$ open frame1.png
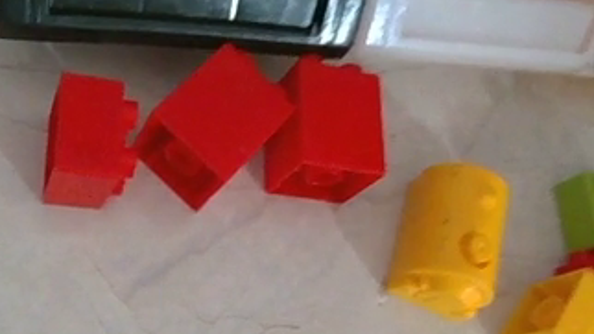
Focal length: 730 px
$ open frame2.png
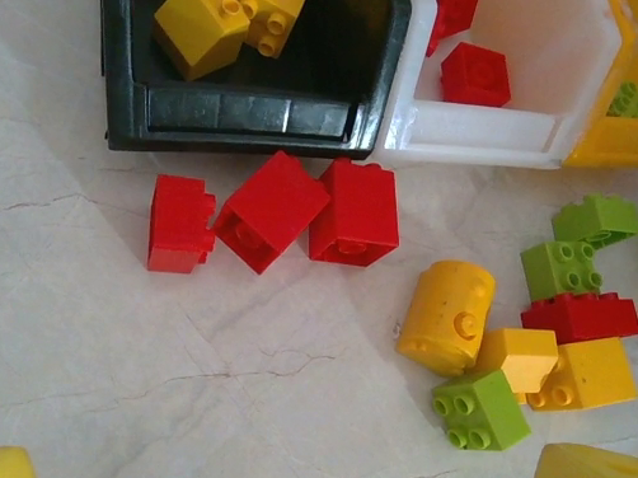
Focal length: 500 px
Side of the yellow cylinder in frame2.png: right.
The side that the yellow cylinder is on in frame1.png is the right.
